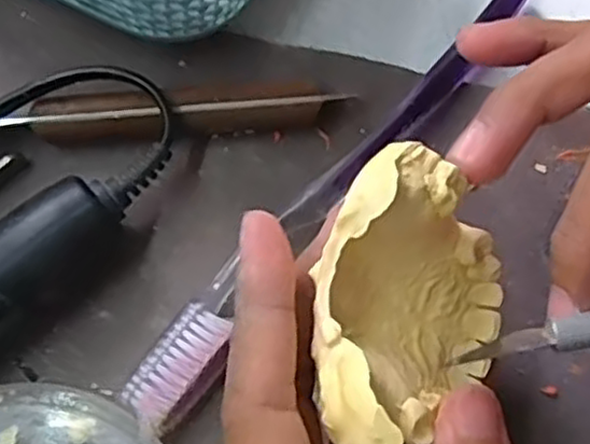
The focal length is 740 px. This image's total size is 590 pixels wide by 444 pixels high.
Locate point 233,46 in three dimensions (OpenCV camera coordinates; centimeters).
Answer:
(-2.1, -6.0, 25.3)

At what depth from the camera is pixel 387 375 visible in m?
0.17

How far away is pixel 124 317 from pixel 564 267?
130 millimetres

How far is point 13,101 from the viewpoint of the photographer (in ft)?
0.75

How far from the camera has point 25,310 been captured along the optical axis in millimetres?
209

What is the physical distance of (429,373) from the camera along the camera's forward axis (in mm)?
179

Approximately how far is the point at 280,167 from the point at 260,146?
1.0 cm

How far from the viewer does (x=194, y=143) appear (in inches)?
9.52

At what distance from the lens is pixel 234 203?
9.40 inches

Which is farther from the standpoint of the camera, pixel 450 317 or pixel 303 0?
pixel 303 0

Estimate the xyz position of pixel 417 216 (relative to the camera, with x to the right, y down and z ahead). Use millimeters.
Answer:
(27, -1, 160)

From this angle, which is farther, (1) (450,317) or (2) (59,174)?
(2) (59,174)

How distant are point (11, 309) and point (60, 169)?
0.180ft

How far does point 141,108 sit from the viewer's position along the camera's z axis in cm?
23.0

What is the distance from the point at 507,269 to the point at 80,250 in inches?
5.05

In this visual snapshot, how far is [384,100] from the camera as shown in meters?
0.25

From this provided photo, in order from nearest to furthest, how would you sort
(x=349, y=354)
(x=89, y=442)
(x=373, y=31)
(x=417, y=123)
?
(x=349, y=354) < (x=89, y=442) < (x=417, y=123) < (x=373, y=31)

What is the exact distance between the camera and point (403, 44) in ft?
0.84

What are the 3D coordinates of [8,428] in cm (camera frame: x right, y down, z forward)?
(-8.2, 5.9, 21.5)

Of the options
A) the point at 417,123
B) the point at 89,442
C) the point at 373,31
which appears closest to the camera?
the point at 89,442

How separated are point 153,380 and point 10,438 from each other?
0.05 m

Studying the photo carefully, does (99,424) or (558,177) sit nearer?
(99,424)

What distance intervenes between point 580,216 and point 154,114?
0.429 feet
